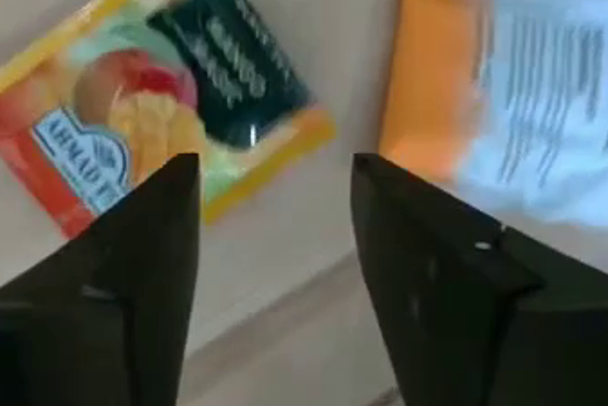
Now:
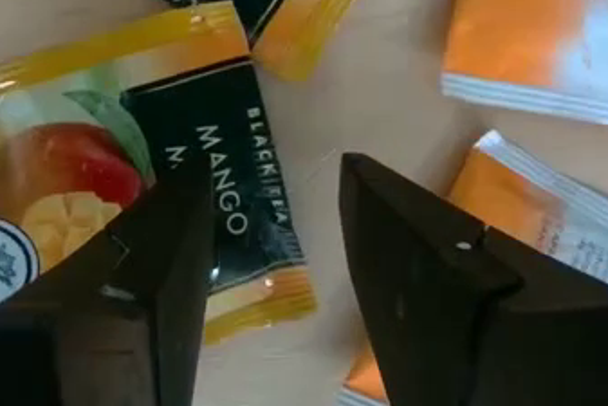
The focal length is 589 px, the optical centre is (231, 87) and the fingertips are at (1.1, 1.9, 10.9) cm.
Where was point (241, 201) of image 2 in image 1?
[255, 72]
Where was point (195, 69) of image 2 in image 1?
out of view
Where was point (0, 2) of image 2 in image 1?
out of view
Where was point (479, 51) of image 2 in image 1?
out of view
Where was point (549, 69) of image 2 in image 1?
out of view
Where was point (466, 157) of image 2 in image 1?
out of view
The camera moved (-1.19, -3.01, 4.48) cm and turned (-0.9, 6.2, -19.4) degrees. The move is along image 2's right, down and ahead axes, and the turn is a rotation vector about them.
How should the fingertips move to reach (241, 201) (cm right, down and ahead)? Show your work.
In image 1: (255, 72)
Lens distortion: small
Corrected for the turn = (255, 72) rotated by (0.9, -6.2, 19.4) degrees = (198, 61)
Shift in y = 61 - 201 = -140 px
Pixels from centre = 61 - 87 = -26 px
Depth = (focal length * move down - pixels from centre * move ahead) / shift = (589 * (-3.01) - (-26) * 4.48) / (-140) = (-1772.89 - (-116.48)) / (-140) = -1656.41 / (-140) = 11.8 cm
Right of the camera = (x - centre x) * depth / focal length = (241 - 231) * 11.8 / 589 = 0.2 cm
Down from the camera = (y - centre y) * depth / focal length = (201 - 87) * 11.8 / 589 = 2.3 cm
From the fingertips = (right, down, depth) - fingertips = (0.2, 2.3, 11.8) - (1.1, 1.9, 10.9) = (-0.9, 0.4, 0.9) cm
Would closing now pinch that exact spot? maybe
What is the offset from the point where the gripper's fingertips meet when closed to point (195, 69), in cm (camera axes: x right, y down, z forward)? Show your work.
In image 1: out of view, so can't triangulate
Estimated depth: about 10.2 cm
Right of the camera = (x - centre x) * depth / focal length = (195 - 231) * 10.2 / 589 = -0.6 cm
Down from the camera = (y - centre y) * depth / focal length = (69 - 87) * 10.2 / 589 = -0.3 cm
From the fingertips = (right, down, depth) - fingertips = (-0.6, -0.3, 10.2) - (1.1, 1.9, 10.9) = (-1.7, -2.2, -0.7) cm
Would closing now pinch that exact spot? no
